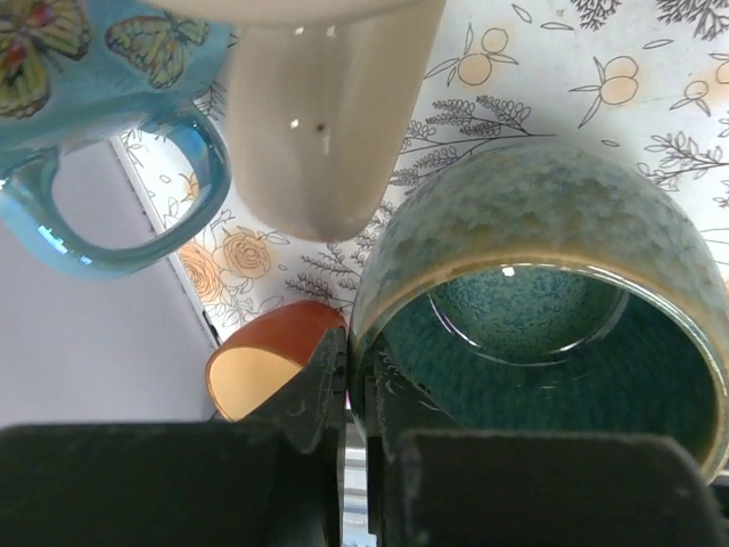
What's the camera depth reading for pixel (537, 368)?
173 mm
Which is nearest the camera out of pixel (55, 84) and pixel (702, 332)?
Pixel (702, 332)
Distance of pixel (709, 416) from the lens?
114 mm
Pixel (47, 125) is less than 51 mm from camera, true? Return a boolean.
False
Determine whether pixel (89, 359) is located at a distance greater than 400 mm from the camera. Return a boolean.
False
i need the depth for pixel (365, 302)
125 mm
